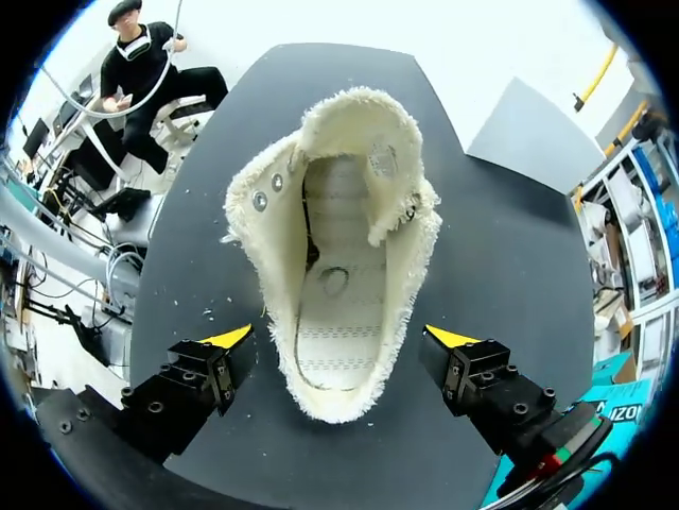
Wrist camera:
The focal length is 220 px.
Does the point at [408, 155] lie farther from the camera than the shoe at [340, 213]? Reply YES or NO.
NO
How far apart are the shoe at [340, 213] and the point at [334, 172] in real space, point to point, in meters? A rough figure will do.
~0.05 m
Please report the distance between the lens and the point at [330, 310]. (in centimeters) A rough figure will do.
~16 cm
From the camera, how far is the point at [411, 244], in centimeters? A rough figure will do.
~11 cm
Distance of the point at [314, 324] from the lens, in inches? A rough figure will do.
~6 in
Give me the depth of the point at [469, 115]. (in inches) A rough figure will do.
~9 in
